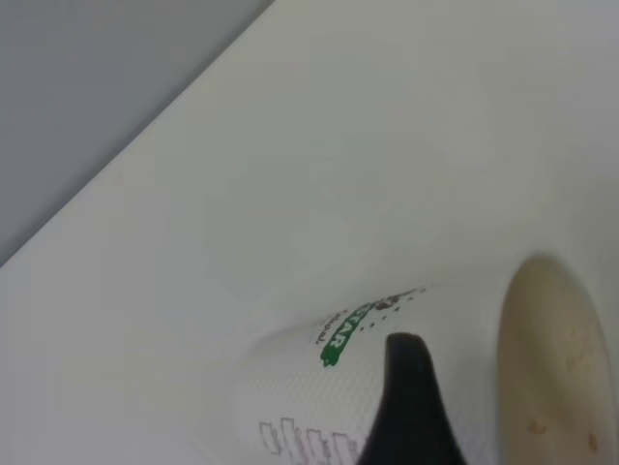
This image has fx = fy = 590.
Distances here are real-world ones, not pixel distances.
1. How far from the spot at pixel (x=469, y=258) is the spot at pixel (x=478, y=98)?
Around 74 millimetres.
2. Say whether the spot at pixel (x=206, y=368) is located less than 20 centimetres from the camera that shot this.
Nope.
